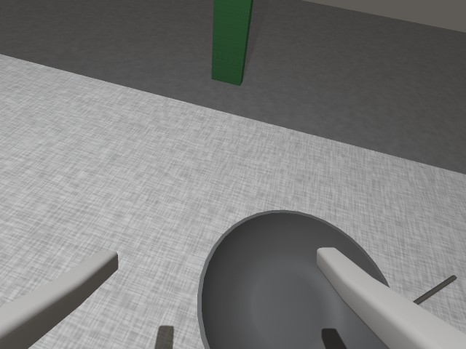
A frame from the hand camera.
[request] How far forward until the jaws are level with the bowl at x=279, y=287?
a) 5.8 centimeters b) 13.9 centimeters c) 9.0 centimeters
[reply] c
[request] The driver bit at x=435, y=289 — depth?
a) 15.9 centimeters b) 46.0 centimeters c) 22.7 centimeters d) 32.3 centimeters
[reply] c
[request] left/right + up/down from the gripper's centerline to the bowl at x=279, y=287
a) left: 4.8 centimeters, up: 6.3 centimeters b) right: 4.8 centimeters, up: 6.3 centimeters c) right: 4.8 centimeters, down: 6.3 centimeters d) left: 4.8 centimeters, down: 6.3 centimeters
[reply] c
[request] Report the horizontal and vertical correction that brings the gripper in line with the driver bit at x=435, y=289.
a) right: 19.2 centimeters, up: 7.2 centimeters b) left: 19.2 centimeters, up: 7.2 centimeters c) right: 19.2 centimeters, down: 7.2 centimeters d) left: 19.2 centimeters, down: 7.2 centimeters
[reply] c
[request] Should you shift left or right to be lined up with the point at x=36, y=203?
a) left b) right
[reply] a
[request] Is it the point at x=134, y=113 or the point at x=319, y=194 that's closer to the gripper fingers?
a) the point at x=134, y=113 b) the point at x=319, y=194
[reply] b
